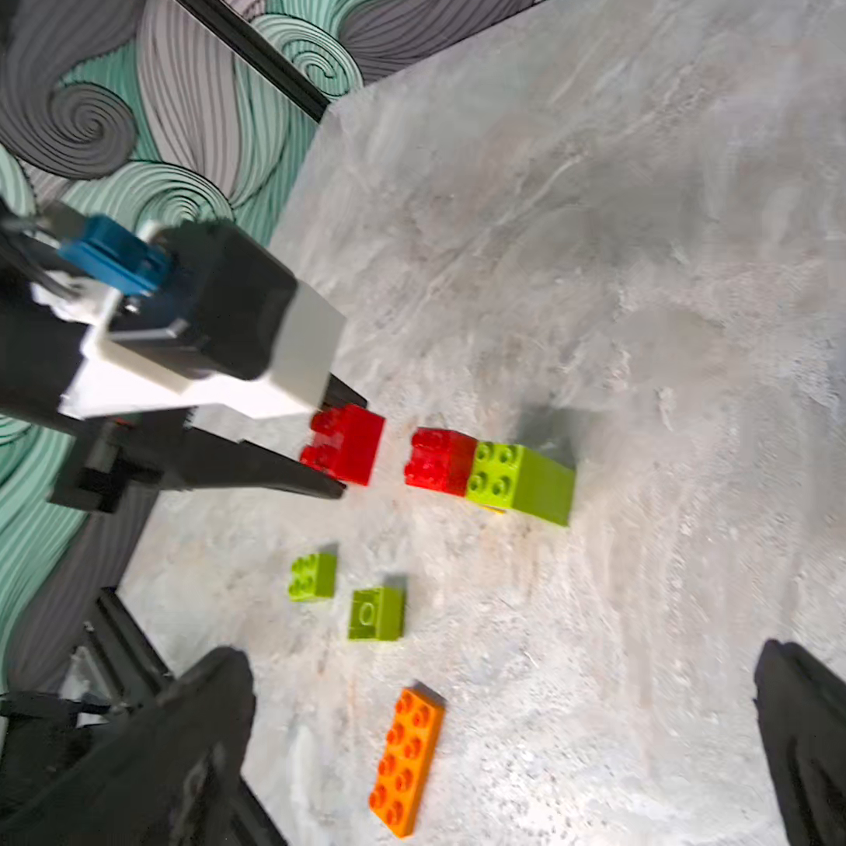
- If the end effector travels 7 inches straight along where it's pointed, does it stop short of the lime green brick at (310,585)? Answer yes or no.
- Yes
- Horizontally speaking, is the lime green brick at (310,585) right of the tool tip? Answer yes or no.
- No
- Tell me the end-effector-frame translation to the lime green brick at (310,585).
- 5.6 inches left; 8.9 inches down; 8.9 inches forward
